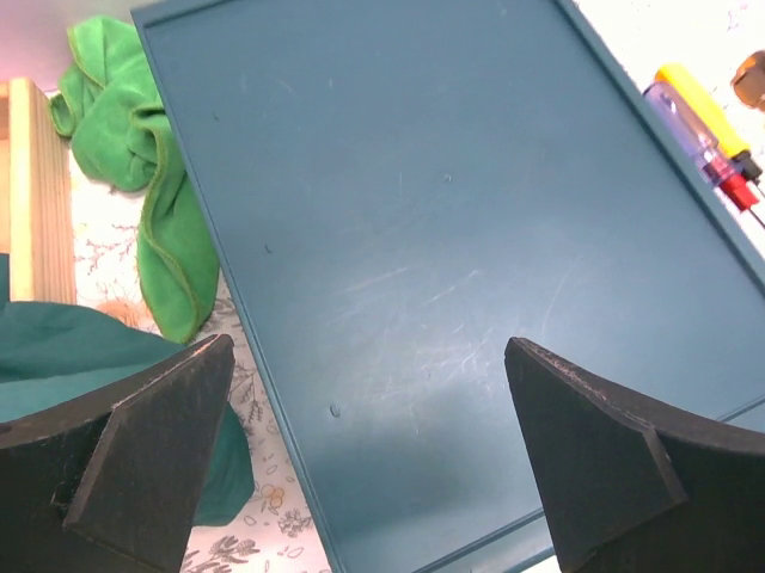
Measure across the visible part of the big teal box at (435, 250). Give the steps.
Real size ≈ 22.8 cm
Edge pixels: (242, 321), (686, 158)
Size in pixels = √((686 - 242)² + (321 - 158)²) = 473 px
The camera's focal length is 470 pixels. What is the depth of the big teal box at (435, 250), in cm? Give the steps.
Distance = focal length × real size / size in pixels = 470 × 22.8 / 473 = 22.7 cm
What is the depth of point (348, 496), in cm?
18.6
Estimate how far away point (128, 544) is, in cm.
8.9
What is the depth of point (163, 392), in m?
0.10
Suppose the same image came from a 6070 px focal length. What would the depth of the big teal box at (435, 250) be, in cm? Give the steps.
Distance = focal length × real size / size in pixels = 6070 × 22.8 / 473 = 292.6 cm
